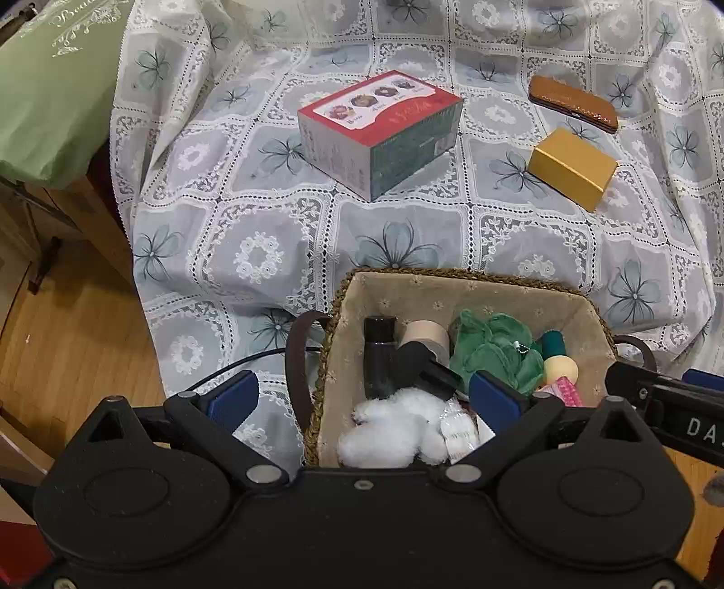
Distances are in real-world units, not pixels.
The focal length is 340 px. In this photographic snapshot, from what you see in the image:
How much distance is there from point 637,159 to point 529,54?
0.775 feet

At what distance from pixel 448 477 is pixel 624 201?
38.6 centimetres

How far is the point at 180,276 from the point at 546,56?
23.86 inches

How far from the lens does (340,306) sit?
0.817 ft

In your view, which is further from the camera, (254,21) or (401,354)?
(254,21)

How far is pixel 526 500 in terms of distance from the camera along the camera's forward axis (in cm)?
4.6

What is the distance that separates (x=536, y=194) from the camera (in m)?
0.291

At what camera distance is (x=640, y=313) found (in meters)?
0.244

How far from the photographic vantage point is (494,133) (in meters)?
0.351

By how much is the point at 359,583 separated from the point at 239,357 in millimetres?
321

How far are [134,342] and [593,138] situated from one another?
1.183 m

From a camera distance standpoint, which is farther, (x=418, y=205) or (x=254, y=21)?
(x=254, y=21)

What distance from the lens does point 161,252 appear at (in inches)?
11.23

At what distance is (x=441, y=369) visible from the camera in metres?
0.252

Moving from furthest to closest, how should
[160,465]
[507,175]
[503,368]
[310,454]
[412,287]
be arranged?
[507,175] > [412,287] > [503,368] > [310,454] > [160,465]

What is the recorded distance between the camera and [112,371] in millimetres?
795

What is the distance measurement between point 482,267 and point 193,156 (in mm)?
332

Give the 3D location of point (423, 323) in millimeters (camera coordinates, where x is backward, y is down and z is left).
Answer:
(-288, 24, -50)

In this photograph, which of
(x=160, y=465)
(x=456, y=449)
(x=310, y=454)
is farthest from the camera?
(x=456, y=449)

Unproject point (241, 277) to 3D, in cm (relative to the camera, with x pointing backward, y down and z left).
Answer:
(-27.1, -1.5, 10.4)

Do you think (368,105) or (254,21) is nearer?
(368,105)

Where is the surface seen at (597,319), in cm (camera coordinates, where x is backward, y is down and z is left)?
(-24.4, 2.1, -20.3)

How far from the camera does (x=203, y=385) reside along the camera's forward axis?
325 mm
